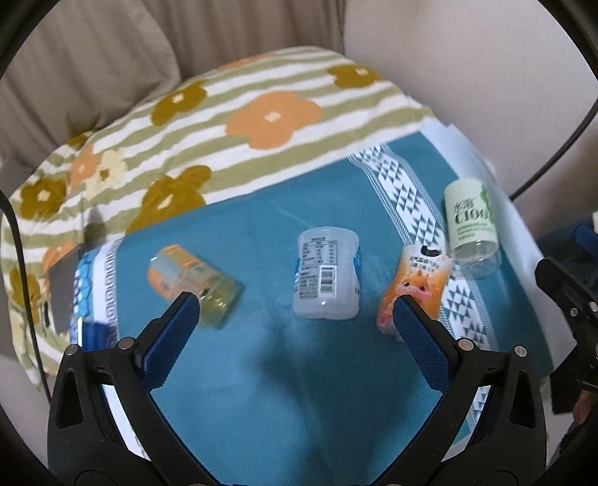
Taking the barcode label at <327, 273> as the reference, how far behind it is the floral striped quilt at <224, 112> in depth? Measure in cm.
48.9 cm.
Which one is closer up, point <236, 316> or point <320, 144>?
Point <236, 316>.
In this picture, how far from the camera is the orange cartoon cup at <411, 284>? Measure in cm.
17.4 cm.
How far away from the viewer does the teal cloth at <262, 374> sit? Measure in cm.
19.7 cm.
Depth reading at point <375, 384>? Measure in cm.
18.1 cm.
